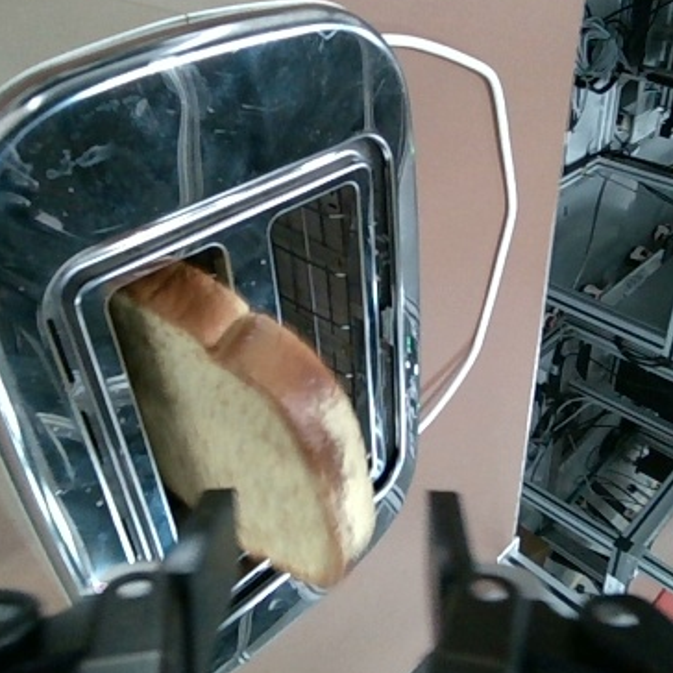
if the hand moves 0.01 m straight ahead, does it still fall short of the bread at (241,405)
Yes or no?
yes
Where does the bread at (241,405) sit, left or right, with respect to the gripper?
left
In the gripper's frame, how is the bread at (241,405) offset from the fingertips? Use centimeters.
left 2.6 cm; up 2.2 cm; forward 2.4 cm
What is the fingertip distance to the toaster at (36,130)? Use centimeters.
about 11.3 cm
